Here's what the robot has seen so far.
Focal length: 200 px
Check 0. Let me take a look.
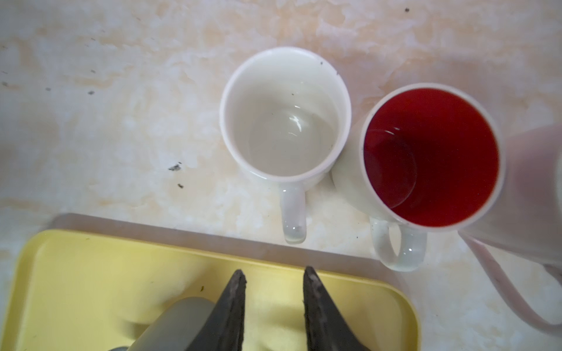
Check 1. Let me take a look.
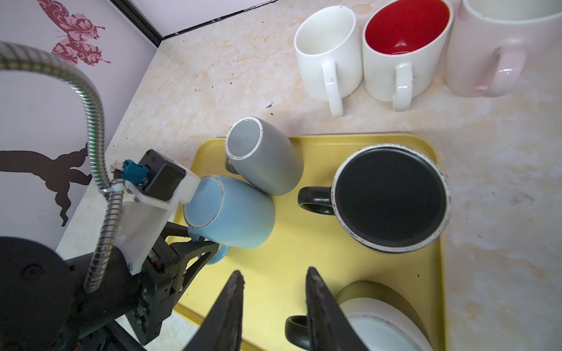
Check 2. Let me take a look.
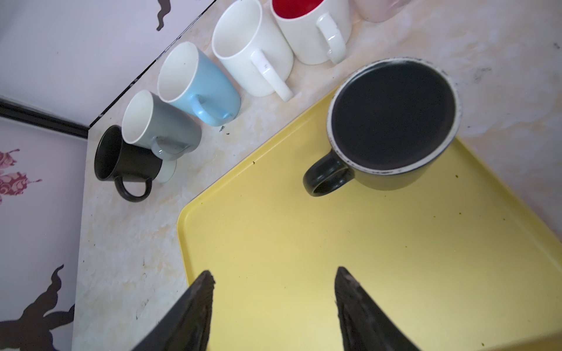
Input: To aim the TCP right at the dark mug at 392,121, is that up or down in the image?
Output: Up.
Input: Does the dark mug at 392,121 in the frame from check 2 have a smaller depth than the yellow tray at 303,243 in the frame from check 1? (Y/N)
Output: Y.
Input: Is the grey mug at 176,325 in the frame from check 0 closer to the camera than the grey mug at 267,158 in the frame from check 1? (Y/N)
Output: Y.
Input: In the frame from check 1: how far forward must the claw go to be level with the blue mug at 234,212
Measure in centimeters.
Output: Approximately 11.3 centimeters.
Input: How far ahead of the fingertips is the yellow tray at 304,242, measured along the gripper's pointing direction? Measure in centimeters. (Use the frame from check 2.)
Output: Approximately 11.8 centimeters.
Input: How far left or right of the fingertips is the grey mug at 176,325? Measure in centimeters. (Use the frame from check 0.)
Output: 7.7 centimeters left.
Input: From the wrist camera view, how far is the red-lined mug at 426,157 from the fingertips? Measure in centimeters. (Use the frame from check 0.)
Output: Approximately 16.5 centimeters.
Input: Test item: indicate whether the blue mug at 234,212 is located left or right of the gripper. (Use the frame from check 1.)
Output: Left.
